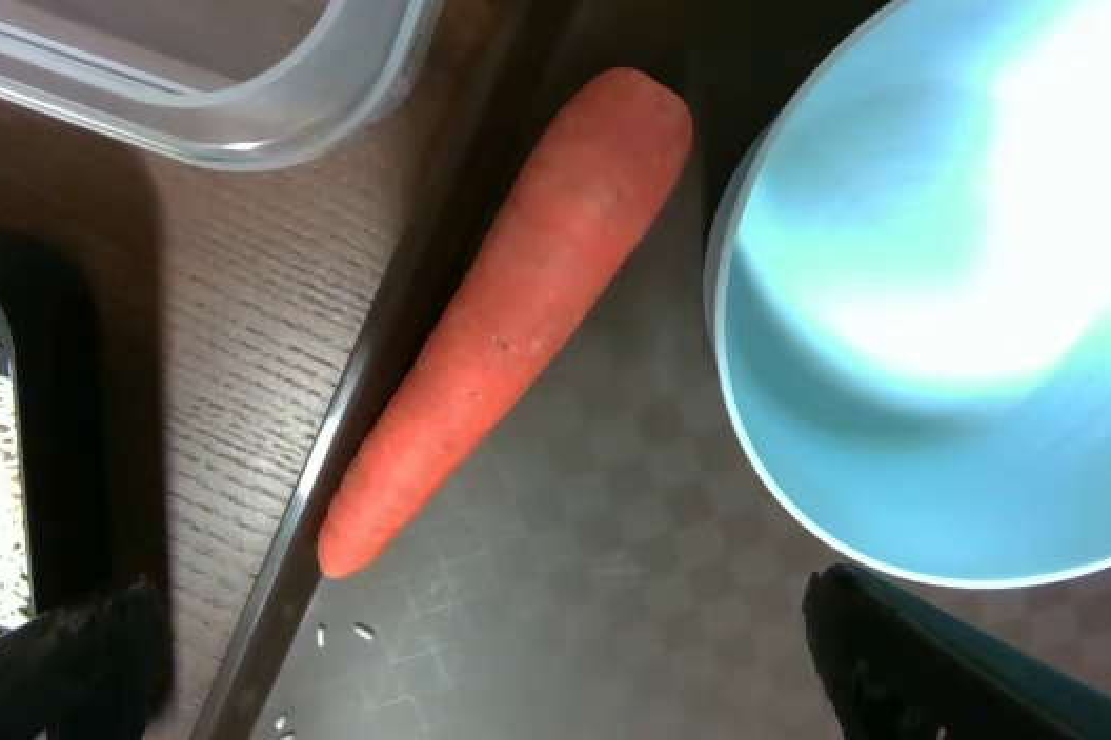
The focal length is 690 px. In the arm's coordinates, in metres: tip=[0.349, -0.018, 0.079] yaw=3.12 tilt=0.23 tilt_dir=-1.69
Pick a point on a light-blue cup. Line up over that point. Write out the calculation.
Light-blue cup: at (933, 255)
Spot straight below the gripper: (476, 445)
Gap right in the picture ≈ 0.112 m
Gap up in the picture ≈ 0.043 m
Picture right, in the arm's axes = (cos(yaw), sin(yaw)) = (cos(3.12), sin(3.12)) = (-1.000, 0.022)
Picture up, in the arm's axes = (-sin(yaw), cos(yaw)) = (-0.022, -1.000)
Move = gap right × picture right + gap up × picture up = 0.112 × (-1.000, 0.022) + 0.043 × (-0.022, -1.000) = (-0.113, -0.041) m
New position = tip + move = (0.349, -0.018) + (-0.113, -0.041) = (0.236, -0.059) m
Length of the move = √((-0.113)² + (-0.041)²) = 0.120 m
Already lined up (within 0.02 m)? 0.120 ≥ 0.02, so no
